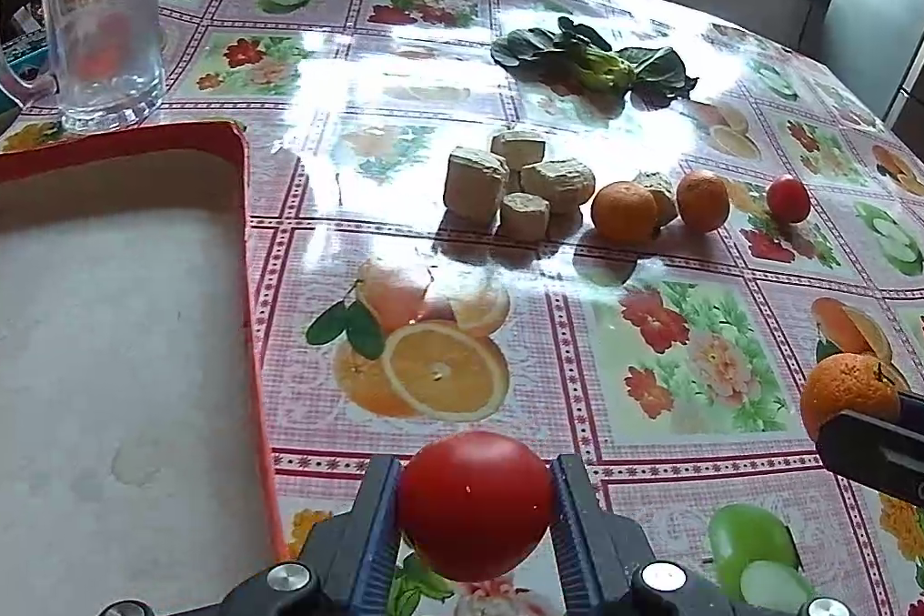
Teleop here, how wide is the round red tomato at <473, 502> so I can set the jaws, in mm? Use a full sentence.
In reality, the round red tomato at <473, 502> is 30 mm wide.
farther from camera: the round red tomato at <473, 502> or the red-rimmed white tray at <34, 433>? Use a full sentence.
Between the round red tomato at <473, 502> and the red-rimmed white tray at <34, 433>, the more distant from the lens is the red-rimmed white tray.
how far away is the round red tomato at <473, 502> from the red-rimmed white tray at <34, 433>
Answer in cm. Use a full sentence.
The round red tomato at <473, 502> lies at a distance from the red-rimmed white tray at <34, 433> of about 16.6 cm.
